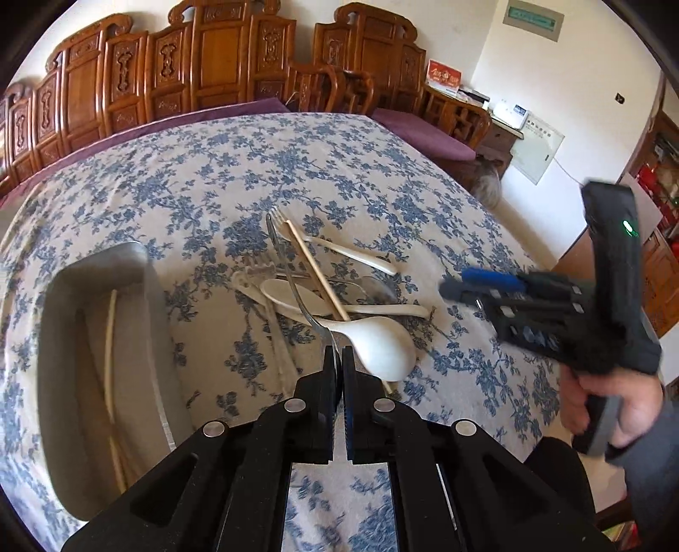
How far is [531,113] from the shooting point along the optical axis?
3.405 ft

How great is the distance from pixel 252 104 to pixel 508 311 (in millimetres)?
1235

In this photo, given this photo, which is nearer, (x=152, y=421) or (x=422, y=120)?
(x=152, y=421)

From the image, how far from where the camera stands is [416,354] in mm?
221

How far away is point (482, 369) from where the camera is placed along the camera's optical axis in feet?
0.729

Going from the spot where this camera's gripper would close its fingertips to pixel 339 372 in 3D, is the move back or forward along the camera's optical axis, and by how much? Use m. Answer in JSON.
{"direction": "back", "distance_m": 0.022}

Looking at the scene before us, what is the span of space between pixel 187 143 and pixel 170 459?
1.780 feet

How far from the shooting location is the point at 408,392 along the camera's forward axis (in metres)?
0.198

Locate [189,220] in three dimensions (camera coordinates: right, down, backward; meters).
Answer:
(-0.178, -0.082, -0.268)

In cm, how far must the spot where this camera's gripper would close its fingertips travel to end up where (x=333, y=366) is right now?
2.6

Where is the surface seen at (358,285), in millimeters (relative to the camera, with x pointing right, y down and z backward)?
(19, -3, -255)

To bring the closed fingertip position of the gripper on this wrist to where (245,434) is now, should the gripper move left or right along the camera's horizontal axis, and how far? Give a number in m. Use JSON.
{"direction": "left", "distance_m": 0.029}

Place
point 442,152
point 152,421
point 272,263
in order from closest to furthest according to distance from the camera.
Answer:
point 152,421, point 272,263, point 442,152

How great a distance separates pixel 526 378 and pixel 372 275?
211 mm

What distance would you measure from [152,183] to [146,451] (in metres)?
0.365

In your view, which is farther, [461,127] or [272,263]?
[461,127]

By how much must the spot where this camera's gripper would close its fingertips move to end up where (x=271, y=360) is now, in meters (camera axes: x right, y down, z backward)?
(-0.052, 0.021, -0.064)

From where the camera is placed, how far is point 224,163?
1.166ft

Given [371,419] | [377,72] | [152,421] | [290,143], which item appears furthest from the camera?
[377,72]

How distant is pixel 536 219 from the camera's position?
1.325m

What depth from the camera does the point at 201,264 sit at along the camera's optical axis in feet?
0.767

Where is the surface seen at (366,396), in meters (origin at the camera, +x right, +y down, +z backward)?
(0.010, 0.038, -0.087)

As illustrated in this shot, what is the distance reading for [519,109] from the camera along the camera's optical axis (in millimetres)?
1067

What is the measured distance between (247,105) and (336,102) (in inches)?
20.09

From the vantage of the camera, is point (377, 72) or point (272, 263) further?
point (377, 72)

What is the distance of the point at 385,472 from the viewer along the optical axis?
0.509 feet

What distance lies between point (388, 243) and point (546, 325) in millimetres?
217
